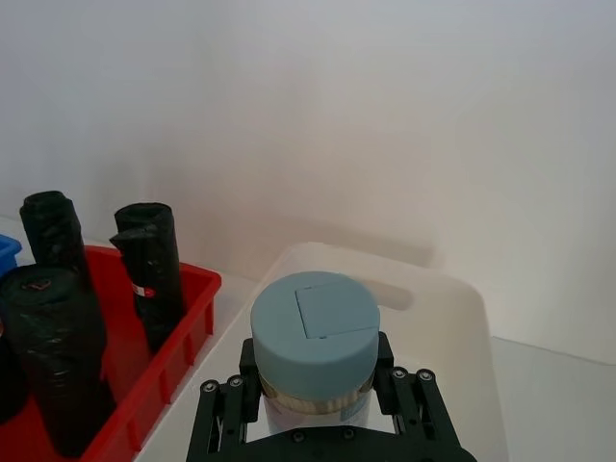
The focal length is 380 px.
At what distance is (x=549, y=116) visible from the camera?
342mm

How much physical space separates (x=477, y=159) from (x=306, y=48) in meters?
0.202

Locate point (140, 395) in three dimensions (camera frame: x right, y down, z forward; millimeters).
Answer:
(-124, 122, 280)

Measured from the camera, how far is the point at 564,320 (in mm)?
434

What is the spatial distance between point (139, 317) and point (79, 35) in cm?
32.3

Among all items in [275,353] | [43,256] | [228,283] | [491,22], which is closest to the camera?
[275,353]

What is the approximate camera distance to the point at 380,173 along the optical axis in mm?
409

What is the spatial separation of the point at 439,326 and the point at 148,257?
0.289m

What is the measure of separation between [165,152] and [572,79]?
431 mm

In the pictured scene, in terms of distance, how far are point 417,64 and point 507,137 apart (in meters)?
0.110

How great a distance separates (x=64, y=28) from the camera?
0.423 m

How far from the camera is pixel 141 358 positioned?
15.47 inches

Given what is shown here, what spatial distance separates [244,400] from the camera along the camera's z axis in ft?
0.440

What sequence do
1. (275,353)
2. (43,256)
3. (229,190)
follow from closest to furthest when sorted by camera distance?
(275,353) < (43,256) < (229,190)

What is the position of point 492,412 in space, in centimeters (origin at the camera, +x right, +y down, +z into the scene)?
(12.6, 12.3, 25.5)

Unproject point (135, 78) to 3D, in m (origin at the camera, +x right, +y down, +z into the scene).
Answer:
(-0.196, -0.175, 0.430)

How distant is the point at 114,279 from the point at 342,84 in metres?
0.338

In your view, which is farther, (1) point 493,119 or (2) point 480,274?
(2) point 480,274

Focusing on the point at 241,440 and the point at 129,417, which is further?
the point at 129,417

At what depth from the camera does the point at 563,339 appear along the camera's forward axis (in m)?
0.447

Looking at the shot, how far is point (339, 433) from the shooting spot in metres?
0.106

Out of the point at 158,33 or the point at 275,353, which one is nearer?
the point at 275,353

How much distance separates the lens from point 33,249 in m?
0.343
